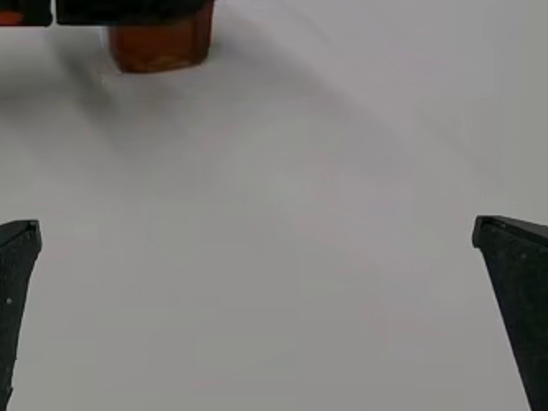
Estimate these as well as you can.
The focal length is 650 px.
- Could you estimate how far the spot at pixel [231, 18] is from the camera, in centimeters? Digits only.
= 41.7
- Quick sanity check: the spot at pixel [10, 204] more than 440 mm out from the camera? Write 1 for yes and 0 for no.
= 0
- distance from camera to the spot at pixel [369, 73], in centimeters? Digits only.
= 38.6
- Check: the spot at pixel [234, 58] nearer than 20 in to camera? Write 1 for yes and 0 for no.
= 1
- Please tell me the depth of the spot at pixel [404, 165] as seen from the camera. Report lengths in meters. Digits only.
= 0.328
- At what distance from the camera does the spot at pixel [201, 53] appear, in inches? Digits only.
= 14.7
